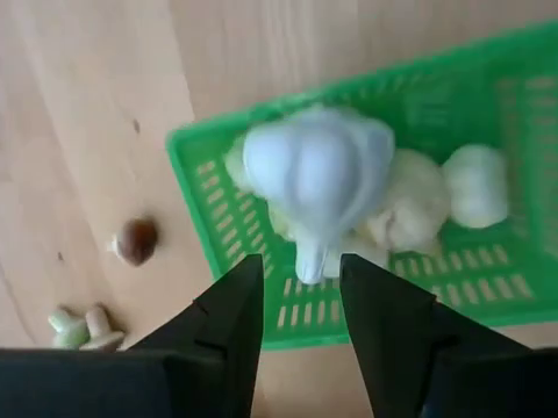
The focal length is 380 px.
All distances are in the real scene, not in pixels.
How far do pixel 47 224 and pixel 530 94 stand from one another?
0.286 m

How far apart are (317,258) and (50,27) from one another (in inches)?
7.78

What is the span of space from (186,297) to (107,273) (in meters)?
0.060

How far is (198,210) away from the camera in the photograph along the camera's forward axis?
0.167m

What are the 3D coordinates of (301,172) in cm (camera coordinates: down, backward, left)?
(-1.3, -13.1, -0.8)

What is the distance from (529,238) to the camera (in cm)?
16.9

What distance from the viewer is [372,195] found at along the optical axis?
140mm

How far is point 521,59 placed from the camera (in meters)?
0.138

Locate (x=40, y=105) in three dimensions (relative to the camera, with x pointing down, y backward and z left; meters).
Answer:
(-0.064, -0.226, 0.147)

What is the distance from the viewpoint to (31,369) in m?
0.034

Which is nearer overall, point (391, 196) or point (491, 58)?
point (491, 58)

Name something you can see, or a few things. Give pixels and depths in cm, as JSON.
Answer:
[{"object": "white garlic bulb", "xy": [321, 168], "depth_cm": 12.9}, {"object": "green basket", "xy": [544, 174], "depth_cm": 15.2}]

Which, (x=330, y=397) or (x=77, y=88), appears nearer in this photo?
(x=77, y=88)

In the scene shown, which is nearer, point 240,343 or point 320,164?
point 240,343

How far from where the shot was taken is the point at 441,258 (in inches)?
7.81

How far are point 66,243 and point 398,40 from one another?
0.799 ft

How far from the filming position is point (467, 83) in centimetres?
17.9

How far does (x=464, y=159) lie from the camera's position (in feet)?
0.541
